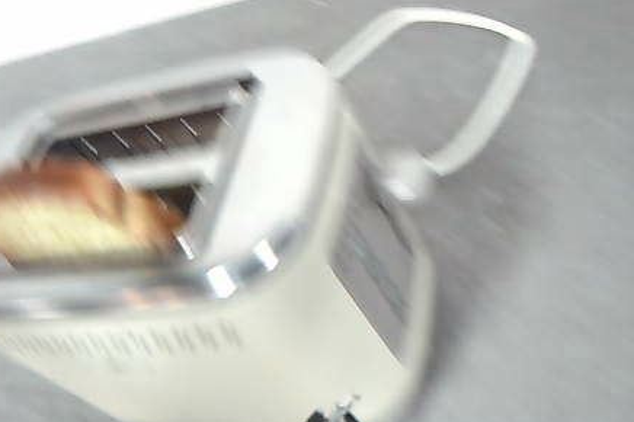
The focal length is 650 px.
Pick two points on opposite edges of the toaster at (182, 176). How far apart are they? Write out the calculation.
True size ≈ 26.9 cm
Endpoints: (23, 119), (432, 265)
Size in pixels = sqrt((432 - 23)^2 + (265 - 119)^2) = 434 px
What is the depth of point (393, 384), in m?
0.380
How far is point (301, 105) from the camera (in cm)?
32.0
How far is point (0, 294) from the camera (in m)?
0.322
